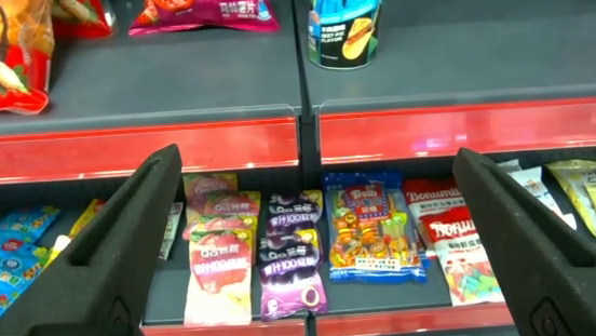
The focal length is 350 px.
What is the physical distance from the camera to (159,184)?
0.10m

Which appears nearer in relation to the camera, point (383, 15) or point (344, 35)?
point (344, 35)

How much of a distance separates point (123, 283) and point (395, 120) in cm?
23.6

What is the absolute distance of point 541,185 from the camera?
2.208ft

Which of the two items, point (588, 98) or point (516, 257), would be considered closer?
point (516, 257)

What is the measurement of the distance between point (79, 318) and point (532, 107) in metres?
0.31

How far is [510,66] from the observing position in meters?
0.31

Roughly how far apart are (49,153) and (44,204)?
0.56 metres

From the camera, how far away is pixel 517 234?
91mm

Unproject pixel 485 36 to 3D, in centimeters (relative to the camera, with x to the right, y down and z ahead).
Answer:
(18.6, -13.0, 35.3)

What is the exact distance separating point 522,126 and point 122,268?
298 millimetres

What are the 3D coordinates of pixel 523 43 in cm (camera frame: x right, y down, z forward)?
(21.4, -11.7, 33.7)

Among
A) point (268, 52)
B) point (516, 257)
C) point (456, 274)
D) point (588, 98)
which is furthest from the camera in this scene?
point (456, 274)

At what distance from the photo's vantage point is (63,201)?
2.407ft

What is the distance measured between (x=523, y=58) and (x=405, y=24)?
122 mm

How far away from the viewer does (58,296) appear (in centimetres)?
6.7

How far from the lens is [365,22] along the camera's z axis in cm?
29.9

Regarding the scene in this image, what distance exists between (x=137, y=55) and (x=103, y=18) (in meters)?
0.09

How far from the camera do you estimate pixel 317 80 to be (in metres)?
0.31

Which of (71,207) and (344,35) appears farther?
(71,207)

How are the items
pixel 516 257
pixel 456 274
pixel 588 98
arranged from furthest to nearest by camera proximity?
1. pixel 456 274
2. pixel 588 98
3. pixel 516 257

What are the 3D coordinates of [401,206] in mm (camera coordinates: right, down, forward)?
(198, 74, 673)

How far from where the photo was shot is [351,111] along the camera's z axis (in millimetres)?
275
